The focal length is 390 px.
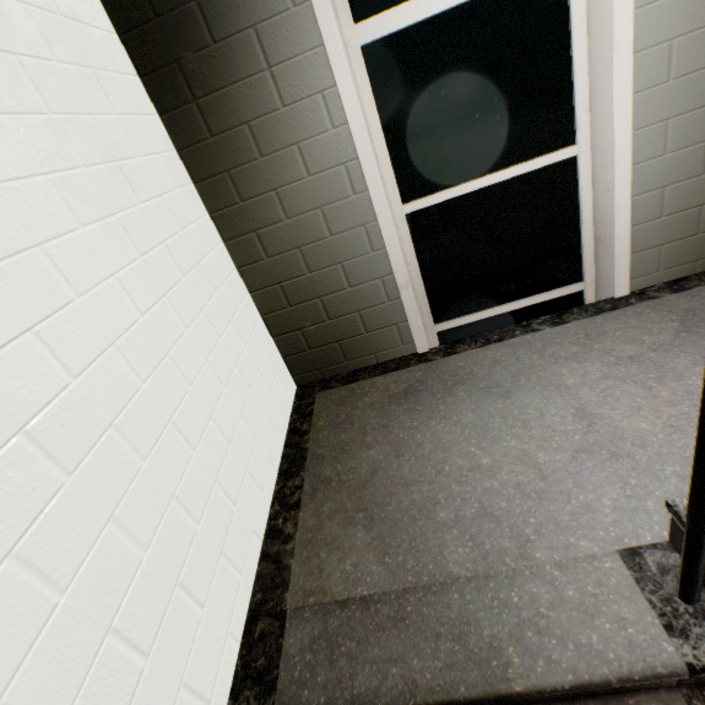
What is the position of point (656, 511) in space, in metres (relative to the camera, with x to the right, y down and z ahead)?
(1.04, 0.54, 1.34)

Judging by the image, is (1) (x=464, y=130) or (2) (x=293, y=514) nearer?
(2) (x=293, y=514)

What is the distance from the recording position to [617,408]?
1.74 m

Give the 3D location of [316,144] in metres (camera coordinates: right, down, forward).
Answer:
(-0.18, -1.08, 2.02)

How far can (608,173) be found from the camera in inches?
82.5

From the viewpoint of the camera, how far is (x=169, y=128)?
6.51 feet

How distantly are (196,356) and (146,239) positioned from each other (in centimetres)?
51

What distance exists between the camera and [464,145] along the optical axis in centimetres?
218

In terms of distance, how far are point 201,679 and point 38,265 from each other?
132 centimetres

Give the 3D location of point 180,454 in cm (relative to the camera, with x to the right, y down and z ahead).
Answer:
(-62, 37, 142)

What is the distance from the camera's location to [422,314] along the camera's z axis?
2.68m

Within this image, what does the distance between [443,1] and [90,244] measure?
192cm

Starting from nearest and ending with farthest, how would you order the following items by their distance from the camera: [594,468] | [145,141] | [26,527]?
[26,527] → [594,468] → [145,141]

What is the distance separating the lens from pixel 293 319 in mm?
2532

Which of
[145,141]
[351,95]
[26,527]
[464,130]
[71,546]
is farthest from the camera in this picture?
[464,130]

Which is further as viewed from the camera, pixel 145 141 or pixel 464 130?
pixel 464 130

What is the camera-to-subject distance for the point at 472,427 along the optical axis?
6.34 ft

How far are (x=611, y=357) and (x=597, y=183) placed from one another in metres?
1.00

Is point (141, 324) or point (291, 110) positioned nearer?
point (141, 324)

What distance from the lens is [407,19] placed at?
6.16ft

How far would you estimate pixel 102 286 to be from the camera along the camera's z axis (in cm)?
128

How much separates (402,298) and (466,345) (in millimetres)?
521

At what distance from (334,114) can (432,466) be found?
1778 millimetres
